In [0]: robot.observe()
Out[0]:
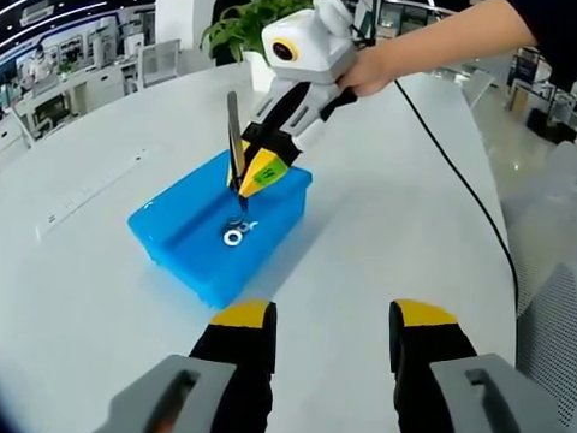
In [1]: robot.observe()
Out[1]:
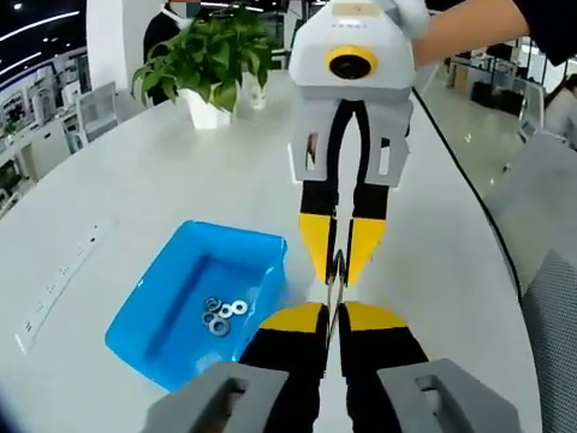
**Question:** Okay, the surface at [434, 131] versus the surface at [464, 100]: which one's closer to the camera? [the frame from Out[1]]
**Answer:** the surface at [434, 131]

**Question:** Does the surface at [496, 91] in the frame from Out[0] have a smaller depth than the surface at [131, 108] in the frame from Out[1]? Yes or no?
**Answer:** no

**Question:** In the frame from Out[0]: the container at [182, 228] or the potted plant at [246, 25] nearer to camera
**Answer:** the container

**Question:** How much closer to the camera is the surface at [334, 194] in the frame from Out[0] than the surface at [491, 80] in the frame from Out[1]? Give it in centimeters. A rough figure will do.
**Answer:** 308 centimeters

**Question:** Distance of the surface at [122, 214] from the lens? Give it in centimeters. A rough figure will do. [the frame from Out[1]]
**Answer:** 37 centimeters

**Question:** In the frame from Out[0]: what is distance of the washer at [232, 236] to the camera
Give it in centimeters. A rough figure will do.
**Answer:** 27 centimeters

